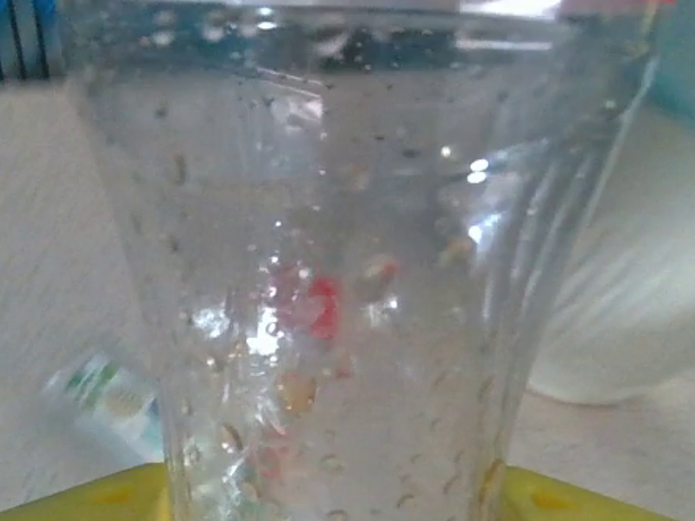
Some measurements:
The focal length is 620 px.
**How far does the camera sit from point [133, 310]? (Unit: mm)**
It's about 432 mm away.

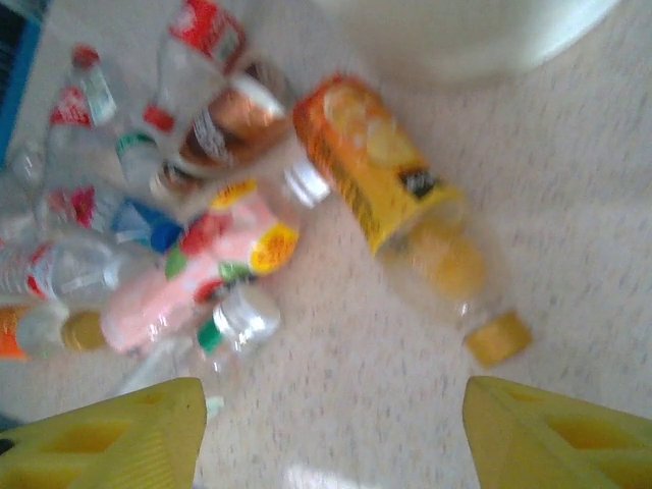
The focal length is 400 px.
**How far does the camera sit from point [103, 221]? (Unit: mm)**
It's about 356 mm away.

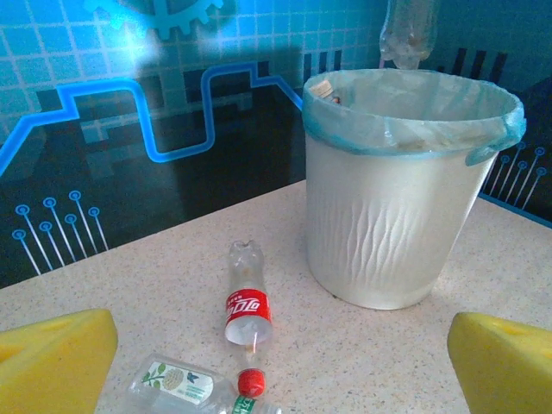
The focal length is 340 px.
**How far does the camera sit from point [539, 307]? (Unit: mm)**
It's about 510 mm away.

